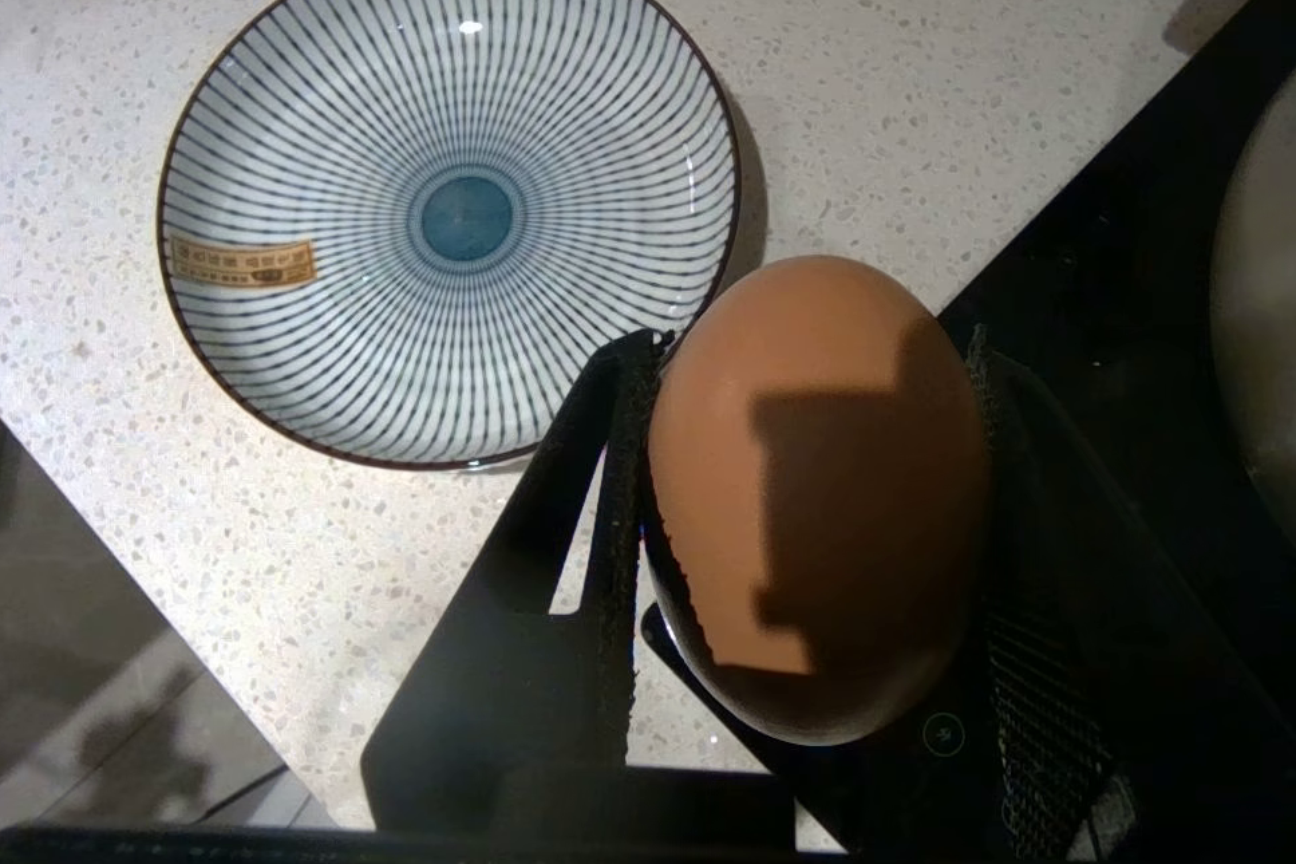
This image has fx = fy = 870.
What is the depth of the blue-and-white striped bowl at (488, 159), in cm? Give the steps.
Real size ≈ 17.7 cm
Edges: (212, 372), (670, 19)
Size in the image = √((670 - 212)² + (372 - 19)²) = 578 px
Depth = focal length × real size / size in the image = 870 × 17.7 / 578 = 26.6 cm
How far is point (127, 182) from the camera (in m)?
0.294
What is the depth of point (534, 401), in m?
0.270
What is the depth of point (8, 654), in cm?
106.3
